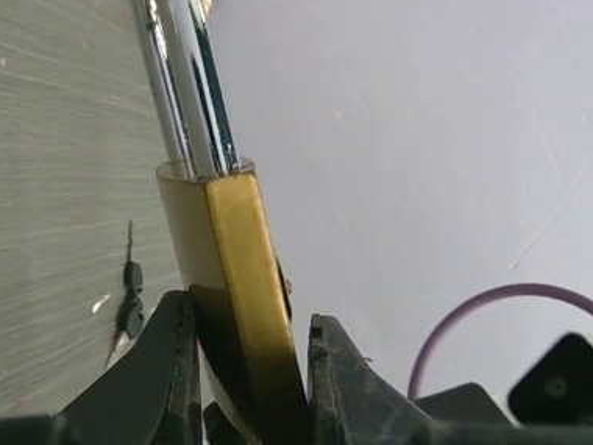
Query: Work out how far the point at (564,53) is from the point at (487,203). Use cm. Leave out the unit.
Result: 16.9
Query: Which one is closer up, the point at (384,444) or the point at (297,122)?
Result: point at (384,444)
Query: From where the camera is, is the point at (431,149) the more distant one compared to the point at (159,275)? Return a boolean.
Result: True
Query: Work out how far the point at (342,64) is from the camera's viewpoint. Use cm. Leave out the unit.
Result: 73.1
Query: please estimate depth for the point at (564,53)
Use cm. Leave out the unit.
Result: 69.7
